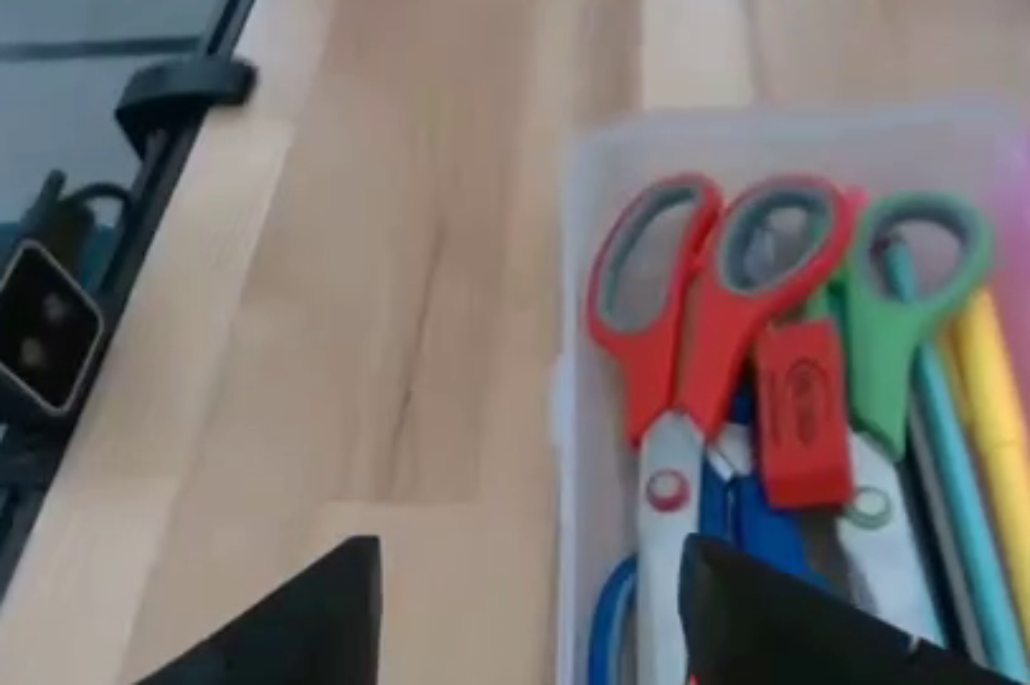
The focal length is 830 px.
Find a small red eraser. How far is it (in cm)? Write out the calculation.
Pixel: (802, 414)
Endpoints: (756, 417), (844, 411)
Size in pixels = √((844 - 756)² + (417 - 411)²) = 88 px
Real size ≈ 2.1 cm
Distance from the camera = focal length · real size / size in pixels = 830 · 2.1 / 88 = 19.8 cm
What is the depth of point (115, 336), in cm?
29.1
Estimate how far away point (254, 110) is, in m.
0.35
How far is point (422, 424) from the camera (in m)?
0.25
